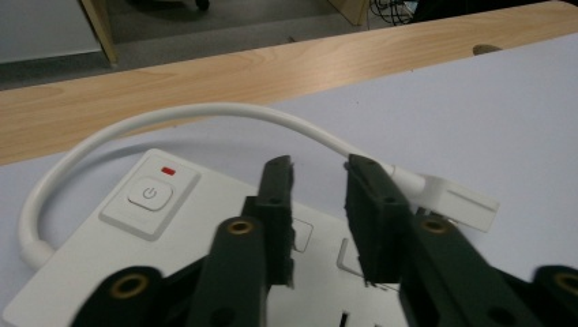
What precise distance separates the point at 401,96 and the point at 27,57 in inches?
56.03

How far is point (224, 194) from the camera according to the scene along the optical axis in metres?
0.139

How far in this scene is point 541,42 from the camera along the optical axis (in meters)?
0.309

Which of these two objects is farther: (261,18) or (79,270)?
(261,18)

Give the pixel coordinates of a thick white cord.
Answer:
[206,112]

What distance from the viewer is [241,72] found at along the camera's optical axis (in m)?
0.268

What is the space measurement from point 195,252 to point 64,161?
0.305 ft

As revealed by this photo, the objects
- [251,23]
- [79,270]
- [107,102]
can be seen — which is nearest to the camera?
[79,270]

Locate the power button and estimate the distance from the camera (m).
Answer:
(147,195), 0.132 m

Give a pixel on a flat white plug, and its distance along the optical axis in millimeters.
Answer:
(454, 200), 139 millimeters

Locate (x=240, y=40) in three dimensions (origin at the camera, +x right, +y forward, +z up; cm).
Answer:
(-22.9, 138.8, 58.2)

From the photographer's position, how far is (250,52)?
0.288m

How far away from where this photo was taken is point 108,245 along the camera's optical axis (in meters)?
0.120

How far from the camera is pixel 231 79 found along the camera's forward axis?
261mm

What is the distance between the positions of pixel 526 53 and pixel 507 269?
0.247 meters

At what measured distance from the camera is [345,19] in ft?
5.207

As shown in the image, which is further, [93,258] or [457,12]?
[457,12]

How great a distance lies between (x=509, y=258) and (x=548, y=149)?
0.355 feet

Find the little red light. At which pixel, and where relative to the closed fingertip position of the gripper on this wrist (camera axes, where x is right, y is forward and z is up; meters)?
(168, 169), offset (-0.068, 0.029, 0.005)

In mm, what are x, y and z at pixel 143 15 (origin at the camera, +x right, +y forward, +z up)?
(-716, 1445, 729)

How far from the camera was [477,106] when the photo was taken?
23.6 centimetres
